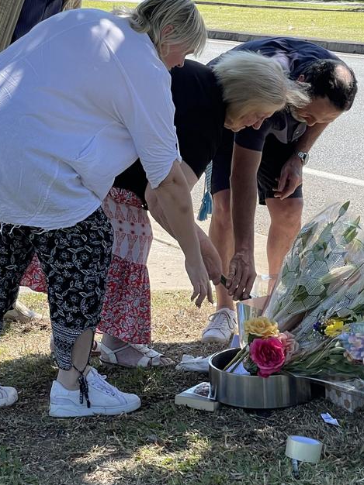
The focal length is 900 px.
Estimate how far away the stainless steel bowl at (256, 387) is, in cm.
329.7
